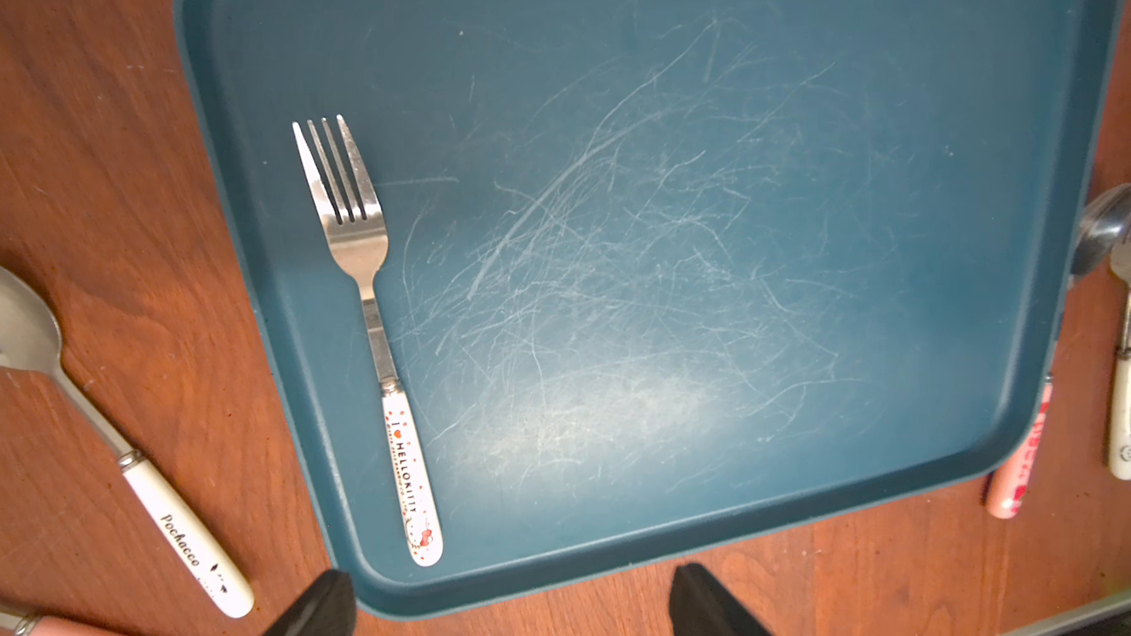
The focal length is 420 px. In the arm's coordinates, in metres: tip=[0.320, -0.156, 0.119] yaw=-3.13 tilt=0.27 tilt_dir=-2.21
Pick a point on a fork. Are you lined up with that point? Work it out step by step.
Fork: pixel (380, 347)
Spot straight below the gripper: (482, 393)
Gap right in the picture: about -0.042 m
Gap up in the picture: about 0.023 m
Picture right, in the arm's axes = (cos(yaw), sin(yaw)) = (cos(-3.13), sin(-3.13)) = (-1.000, -0.012)
Picture up, in the arm's axes = (-sin(yaw), cos(yaw)) = (0.012, -1.000)
Move = gap right * picture right + gap up * picture up = -0.042 * (-1.000, -0.012) + 0.023 * (0.012, -1.000) = (0.042, -0.022) m
Goal = tip + move = (0.320, -0.156) + (0.042, -0.022) = (0.362, -0.178) m
Distance to move = sqrt(0.042^2 + (-0.022)^2) = 0.047 m
Lined up (within 0.02 m)? 0.047 >= 0.02, so no
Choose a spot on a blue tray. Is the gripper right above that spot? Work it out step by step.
Blue tray: pixel (705, 277)
Spot straight below the gripper: (482, 393)
Gap right in the picture: about 0.104 m
Gap up in the picture: about 0.047 m
Picture right, in the arm's axes = (cos(yaw), sin(yaw)) = (cos(-3.13), sin(-3.13)) = (-1.000, -0.012)
Picture up, in the arm's axes = (-sin(yaw), cos(yaw)) = (0.012, -1.000)
Move = gap right * picture right + gap up * picture up = 0.104 * (-1.000, -0.012) + 0.047 * (0.012, -1.000) = (-0.103, -0.048) m
Goal = tip + move = (0.320, -0.156) + (-0.103, -0.048) = (0.217, -0.204) m
Distance to move = sqrt((-0.103)^2 + (-0.048)^2) = 0.114 m
Lined up (within 0.02 m)? 0.114 >= 0.02, so no
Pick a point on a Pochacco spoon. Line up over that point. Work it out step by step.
Pochacco spoon: pixel (84, 408)
Spot straight below the gripper: (482, 393)
Gap right in the picture: about -0.157 m
Gap up in the picture: about 0.004 m
Picture right, in the arm's axes = (cos(yaw), sin(yaw)) = (cos(-3.13), sin(-3.13)) = (-1.000, -0.012)
Picture up, in the arm's axes = (-sin(yaw), cos(yaw)) = (0.012, -1.000)
Move = gap right * picture right + gap up * picture up = -0.157 * (-1.000, -0.012) + 0.004 * (0.012, -1.000) = (0.157, -0.002) m
Goal = tip + move = (0.320, -0.156) + (0.157, -0.002) = (0.477, -0.158) m
Distance to move = sqrt(0.157^2 + (-0.002)^2) = 0.157 m
Lined up to begin with (within 0.02 m)? 0.157 >= 0.02, so no
